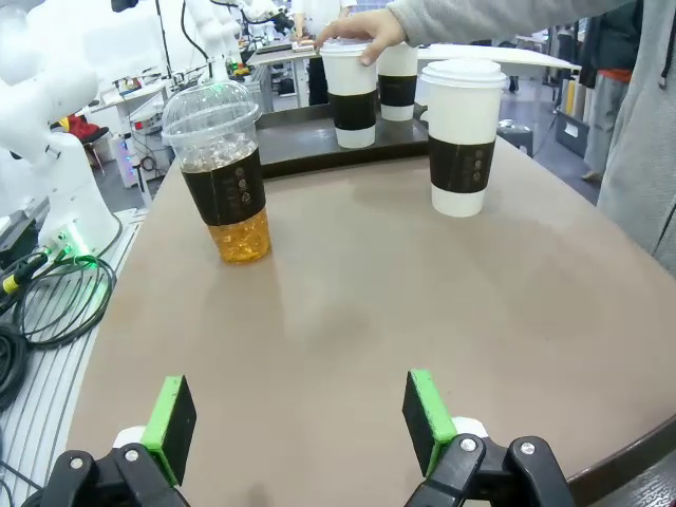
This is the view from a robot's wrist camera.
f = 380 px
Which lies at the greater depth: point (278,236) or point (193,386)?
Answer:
point (278,236)
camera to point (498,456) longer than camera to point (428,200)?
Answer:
No
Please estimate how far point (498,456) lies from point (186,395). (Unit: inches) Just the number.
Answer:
4.4
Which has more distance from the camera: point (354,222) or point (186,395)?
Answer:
point (354,222)
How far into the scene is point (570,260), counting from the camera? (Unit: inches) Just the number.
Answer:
13.4
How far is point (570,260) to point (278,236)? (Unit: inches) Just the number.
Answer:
12.4
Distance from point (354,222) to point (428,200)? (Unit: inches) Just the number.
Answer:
4.0
